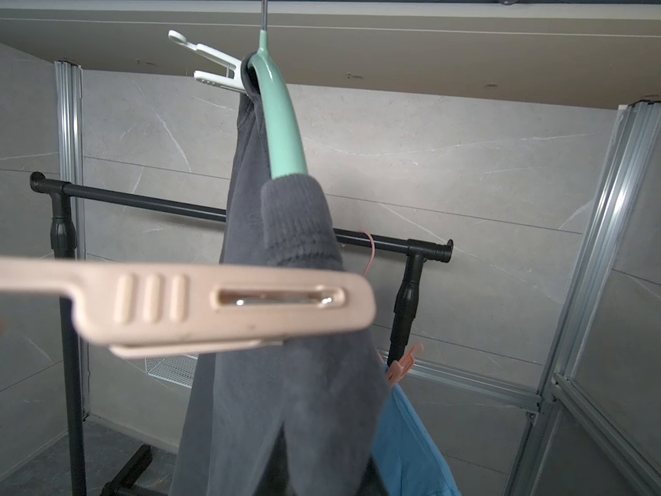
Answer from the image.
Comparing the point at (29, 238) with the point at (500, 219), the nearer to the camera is the point at (500, 219).
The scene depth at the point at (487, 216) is 0.55 metres.
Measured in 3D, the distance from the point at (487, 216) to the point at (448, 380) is 0.33 metres.
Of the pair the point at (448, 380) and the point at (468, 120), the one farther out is the point at (448, 380).
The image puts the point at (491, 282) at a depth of 0.57 metres.
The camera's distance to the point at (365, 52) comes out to 0.41 metres.
